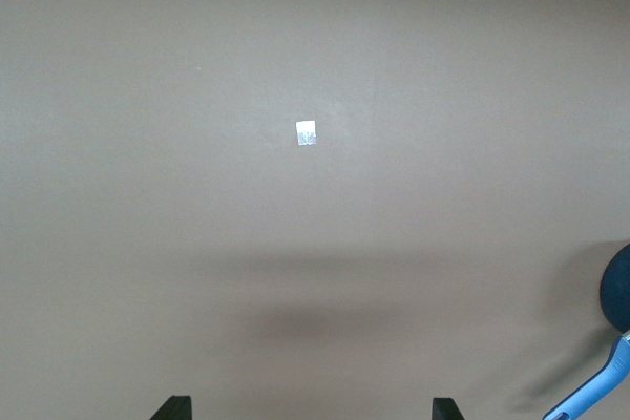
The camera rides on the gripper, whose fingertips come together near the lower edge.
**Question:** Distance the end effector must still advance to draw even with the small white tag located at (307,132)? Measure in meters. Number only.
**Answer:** 0.395

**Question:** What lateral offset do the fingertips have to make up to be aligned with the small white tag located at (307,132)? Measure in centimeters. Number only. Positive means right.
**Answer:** -3.3

